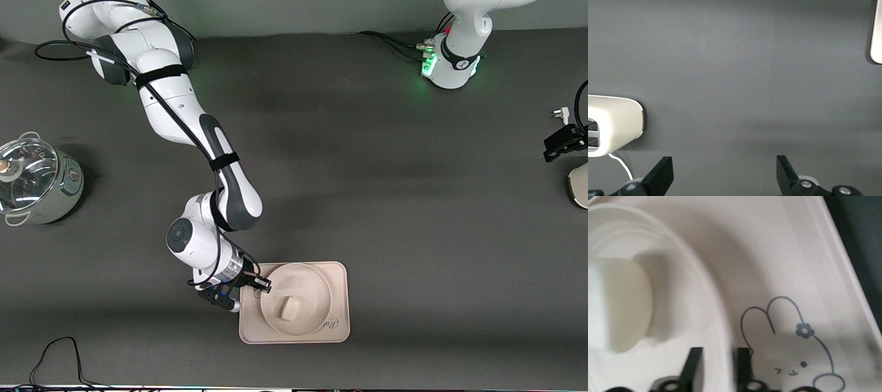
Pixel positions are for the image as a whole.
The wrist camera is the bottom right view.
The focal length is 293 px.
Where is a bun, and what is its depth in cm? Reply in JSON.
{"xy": [610, 303], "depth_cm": 18.1}
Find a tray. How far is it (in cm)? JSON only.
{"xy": [790, 228], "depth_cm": 17.0}
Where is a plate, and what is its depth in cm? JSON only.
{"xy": [686, 311], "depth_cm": 20.4}
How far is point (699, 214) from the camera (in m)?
0.20
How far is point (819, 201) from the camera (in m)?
0.16
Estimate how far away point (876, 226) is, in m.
0.15
